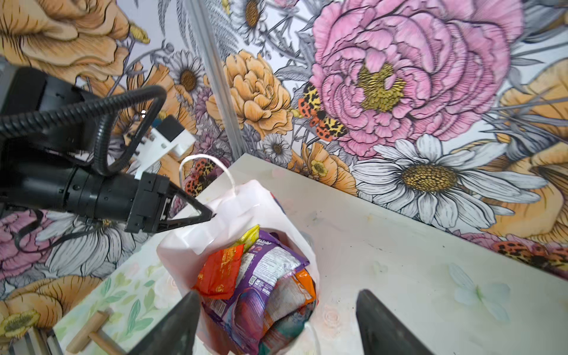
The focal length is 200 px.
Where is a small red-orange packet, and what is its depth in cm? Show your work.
Pixel: (216, 285)
Opposite edges: (204, 264), (237, 275)
Size in the image = √((237 − 204)² + (275 − 264)²) = 35 px
Physical size ≈ 5.9 cm
Distance from the camera = focal length × physical size / size in the image = 200 × 5.9 / 35 = 33.7 cm
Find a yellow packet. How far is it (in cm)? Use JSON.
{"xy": [249, 238], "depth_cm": 39.6}
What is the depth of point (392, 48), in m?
0.360
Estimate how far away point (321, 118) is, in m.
0.535
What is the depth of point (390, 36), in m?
0.352
